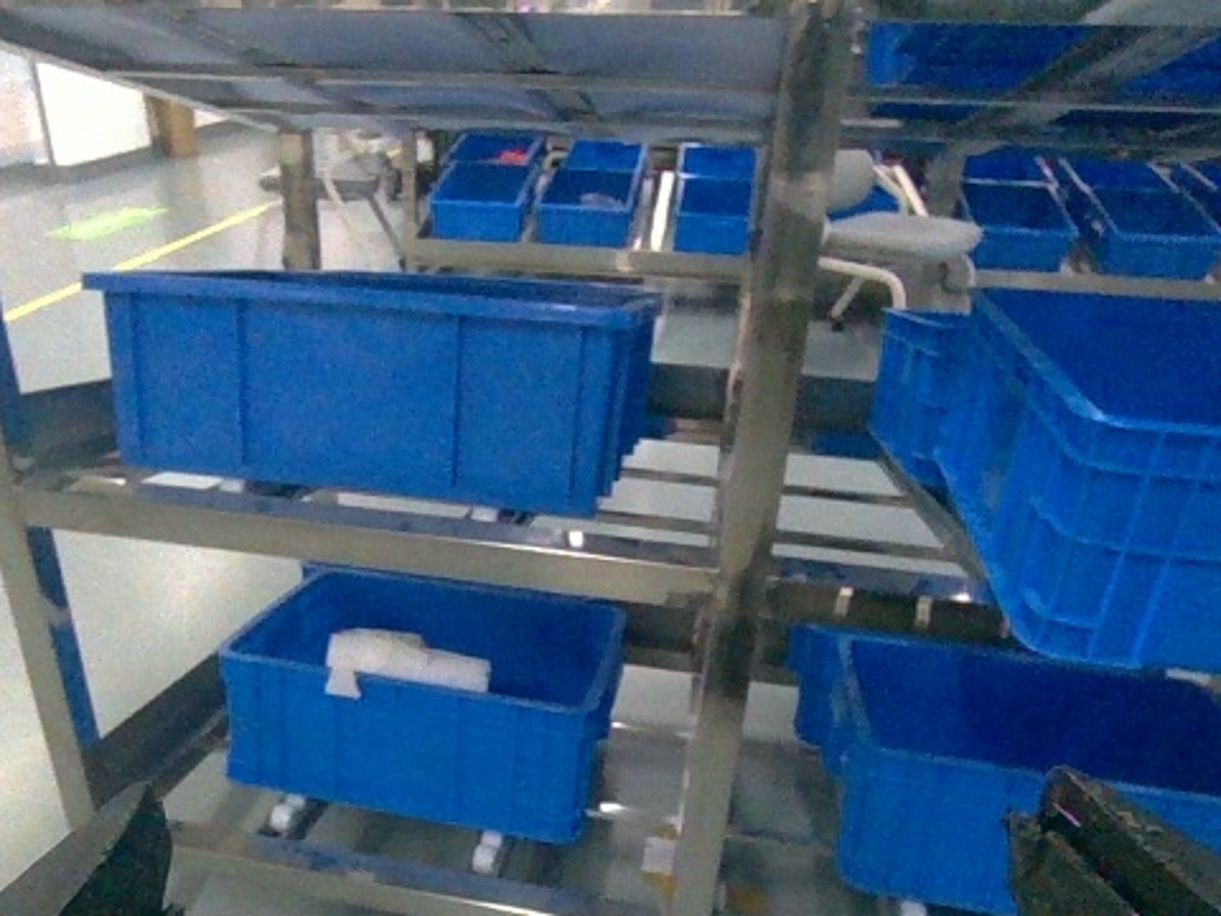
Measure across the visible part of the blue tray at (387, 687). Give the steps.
True size ≈ 43.1 cm
Edge pixels: (222, 656), (607, 729)
Size in pixels = sqrt((607 - 222)^2 + (729 - 656)^2) = 392 px
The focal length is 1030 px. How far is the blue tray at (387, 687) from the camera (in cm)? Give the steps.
Distance from the camera = focal length * true size / size in pixels = 1030 * 43.1 / 392 = 113.2 cm
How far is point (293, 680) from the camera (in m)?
1.12
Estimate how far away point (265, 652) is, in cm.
123.4
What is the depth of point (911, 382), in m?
1.14
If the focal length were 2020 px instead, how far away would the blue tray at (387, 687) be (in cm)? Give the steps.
Distance from the camera = focal length * true size / size in pixels = 2020 * 43.1 / 392 = 222.1 cm
